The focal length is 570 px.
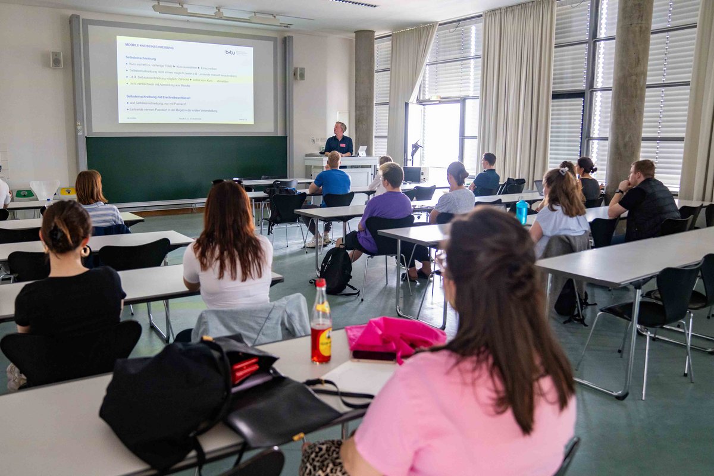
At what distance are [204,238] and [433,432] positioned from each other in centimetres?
170

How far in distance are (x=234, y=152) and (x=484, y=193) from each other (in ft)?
17.5

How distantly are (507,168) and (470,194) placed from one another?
173 inches

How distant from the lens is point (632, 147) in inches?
276

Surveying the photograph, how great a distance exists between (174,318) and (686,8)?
6.94m

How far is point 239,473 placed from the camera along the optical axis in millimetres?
1185

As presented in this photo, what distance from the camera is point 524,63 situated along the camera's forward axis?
345 inches

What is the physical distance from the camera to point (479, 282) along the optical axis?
110 cm

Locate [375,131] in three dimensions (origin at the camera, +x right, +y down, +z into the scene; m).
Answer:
(0.39, -2.29, 12.41)

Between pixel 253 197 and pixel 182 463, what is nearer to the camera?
pixel 182 463

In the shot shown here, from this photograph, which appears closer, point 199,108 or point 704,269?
point 704,269

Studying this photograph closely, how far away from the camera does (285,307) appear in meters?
2.29

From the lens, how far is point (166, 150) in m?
10.1

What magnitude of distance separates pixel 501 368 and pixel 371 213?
4023 millimetres

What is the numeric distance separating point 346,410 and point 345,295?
3606 mm

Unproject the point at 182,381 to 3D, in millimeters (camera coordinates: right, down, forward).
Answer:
(-411, 337, 1354)

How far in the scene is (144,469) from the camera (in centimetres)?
133

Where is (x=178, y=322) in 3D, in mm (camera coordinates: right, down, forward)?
(-1371, 650, 4410)

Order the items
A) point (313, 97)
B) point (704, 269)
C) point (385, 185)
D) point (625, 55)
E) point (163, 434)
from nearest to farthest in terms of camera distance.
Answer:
1. point (163, 434)
2. point (704, 269)
3. point (385, 185)
4. point (625, 55)
5. point (313, 97)

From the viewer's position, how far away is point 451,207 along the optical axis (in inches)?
201

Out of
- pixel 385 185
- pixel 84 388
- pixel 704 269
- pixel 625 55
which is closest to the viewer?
pixel 84 388

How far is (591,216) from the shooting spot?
18.3ft

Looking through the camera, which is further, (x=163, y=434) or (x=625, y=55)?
(x=625, y=55)
